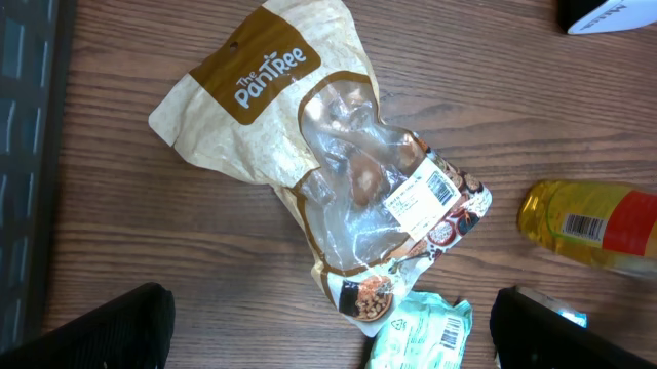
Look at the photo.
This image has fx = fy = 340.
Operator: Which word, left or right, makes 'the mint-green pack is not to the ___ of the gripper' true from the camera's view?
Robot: left
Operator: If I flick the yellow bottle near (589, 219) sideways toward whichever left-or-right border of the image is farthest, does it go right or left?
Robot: left
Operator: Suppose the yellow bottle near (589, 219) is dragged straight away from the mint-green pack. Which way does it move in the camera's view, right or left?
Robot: right
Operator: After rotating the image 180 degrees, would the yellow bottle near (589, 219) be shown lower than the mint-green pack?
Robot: yes
